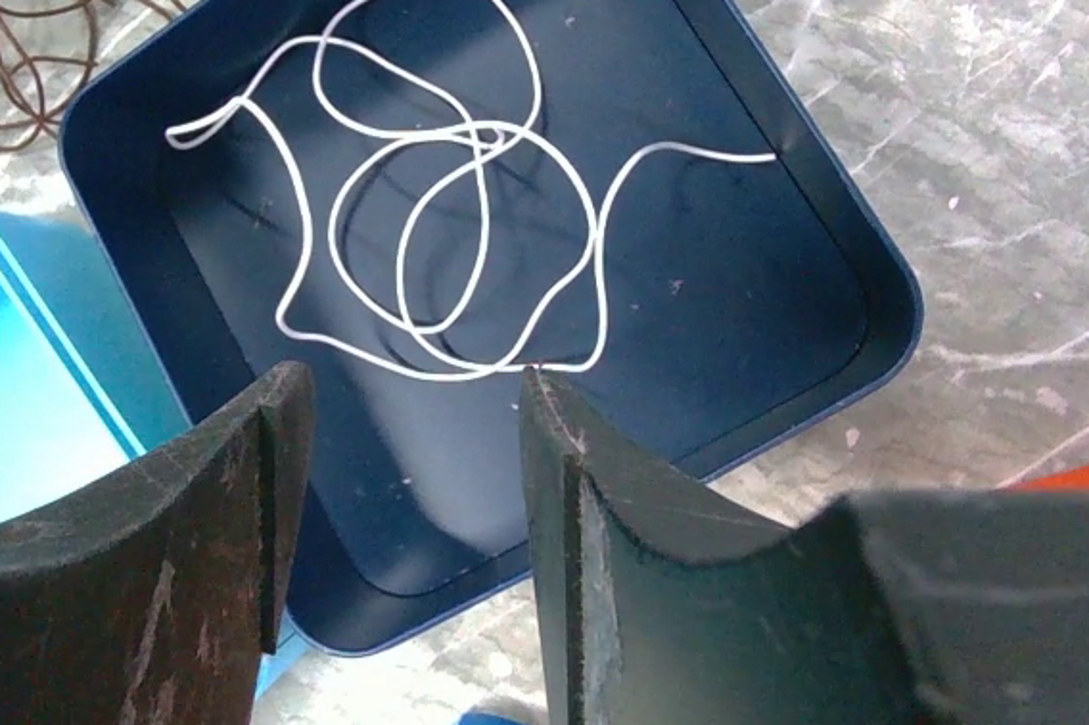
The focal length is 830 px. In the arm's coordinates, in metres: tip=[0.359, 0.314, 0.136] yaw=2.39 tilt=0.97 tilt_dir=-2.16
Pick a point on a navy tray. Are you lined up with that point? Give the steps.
Navy tray: pixel (767, 304)
Spot straight below the gripper: (519, 371)
Gap right in the image ≈ 0.076 m
Gap up in the image ≈ 0.021 m
Image right, in the arm's axes = (cos(yaw), sin(yaw)) = (cos(2.39), sin(2.39)) = (-0.731, 0.683)
Image up, in the arm's axes = (-sin(yaw), cos(yaw)) = (-0.683, -0.731)
Move = gap right × image right + gap up × image up = 0.076 × (-0.731, 0.683) + 0.021 × (-0.683, -0.731) = (-0.070, 0.037) m
Goal = tip + move = (0.359, 0.314) + (-0.070, 0.037) = (0.289, 0.351) m
Length of the move = √((-0.070)² + 0.037²) = 0.079 m
Lined up (within 0.02 m)? 0.079 ≥ 0.02, so no
